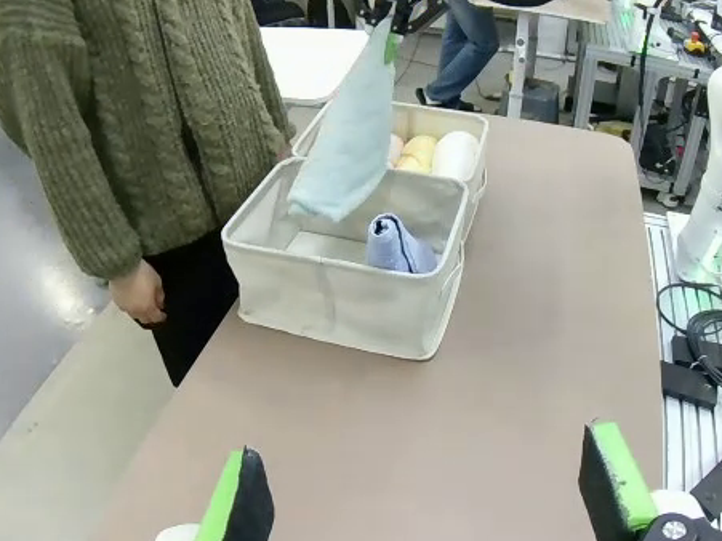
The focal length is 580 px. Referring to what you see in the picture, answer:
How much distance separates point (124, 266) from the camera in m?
0.733

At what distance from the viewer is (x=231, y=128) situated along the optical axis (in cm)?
82.1

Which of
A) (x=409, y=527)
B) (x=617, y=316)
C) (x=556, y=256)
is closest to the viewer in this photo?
(x=409, y=527)

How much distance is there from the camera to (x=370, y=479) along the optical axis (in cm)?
59.6

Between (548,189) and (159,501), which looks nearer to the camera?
(159,501)

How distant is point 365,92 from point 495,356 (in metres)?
0.365

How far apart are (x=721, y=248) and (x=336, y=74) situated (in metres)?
1.037

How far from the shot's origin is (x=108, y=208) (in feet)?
2.304

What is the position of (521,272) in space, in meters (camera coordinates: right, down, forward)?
(0.239, 0.003, 0.846)

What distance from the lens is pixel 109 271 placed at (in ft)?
2.376

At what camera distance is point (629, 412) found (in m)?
0.647

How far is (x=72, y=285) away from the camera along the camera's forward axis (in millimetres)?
2229

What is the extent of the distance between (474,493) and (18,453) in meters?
1.618

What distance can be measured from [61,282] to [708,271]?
2.315 metres

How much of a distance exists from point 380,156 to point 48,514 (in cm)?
144.5

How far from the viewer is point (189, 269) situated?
2.949ft

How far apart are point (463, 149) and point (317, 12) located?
3.250m

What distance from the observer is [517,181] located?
103.8 cm

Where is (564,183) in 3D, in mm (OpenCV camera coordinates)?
(380, -165, 1035)

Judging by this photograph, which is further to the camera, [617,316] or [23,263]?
[23,263]

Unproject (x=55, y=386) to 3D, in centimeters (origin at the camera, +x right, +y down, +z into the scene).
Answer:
(-106.2, 39.7, 179.8)

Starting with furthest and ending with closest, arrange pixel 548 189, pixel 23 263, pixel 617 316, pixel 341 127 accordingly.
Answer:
1. pixel 23 263
2. pixel 548 189
3. pixel 617 316
4. pixel 341 127

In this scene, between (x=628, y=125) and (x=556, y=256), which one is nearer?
(x=556, y=256)
